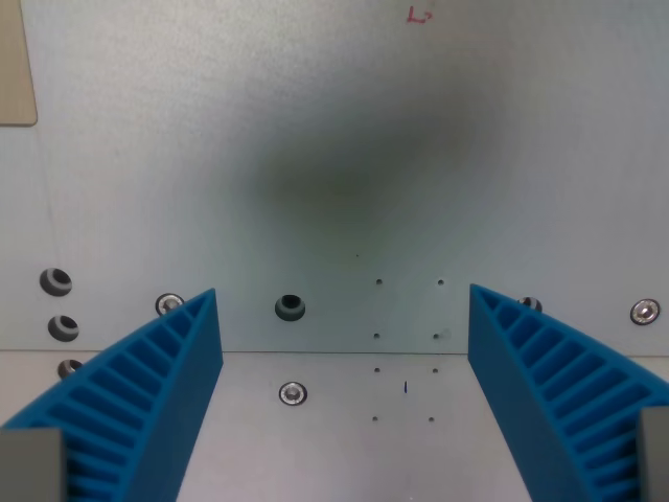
estimated depth of the spot at pixel (x=239, y=135): 33.5 cm
estimated depth of the grey metal plate at (x=335, y=157): 34.0 cm
estimated depth of the spot at pixel (x=125, y=138): 33.5 cm
estimated depth of the spot at pixel (x=182, y=298): 37.2 cm
estimated depth of the spot at pixel (x=352, y=101): 32.9 cm
estimated depth of the spot at pixel (x=444, y=251): 36.2 cm
the spot at pixel (x=220, y=385) depth from viewpoint: 39.4 cm
